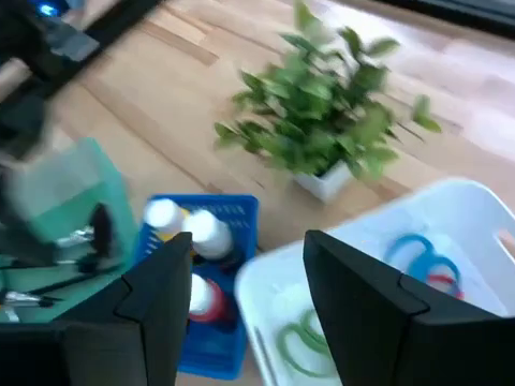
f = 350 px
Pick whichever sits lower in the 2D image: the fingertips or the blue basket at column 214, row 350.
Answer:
the blue basket at column 214, row 350
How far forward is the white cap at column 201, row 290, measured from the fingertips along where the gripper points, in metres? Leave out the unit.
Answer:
0.122
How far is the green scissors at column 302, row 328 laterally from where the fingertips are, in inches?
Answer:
2.3 to the right
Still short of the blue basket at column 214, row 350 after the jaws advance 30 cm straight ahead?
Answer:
no
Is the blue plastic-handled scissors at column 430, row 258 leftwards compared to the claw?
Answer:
no
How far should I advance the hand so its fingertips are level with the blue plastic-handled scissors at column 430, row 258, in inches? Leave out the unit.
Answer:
6.3
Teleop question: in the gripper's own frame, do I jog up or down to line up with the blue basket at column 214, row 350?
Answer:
down
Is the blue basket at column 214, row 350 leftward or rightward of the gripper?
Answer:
left
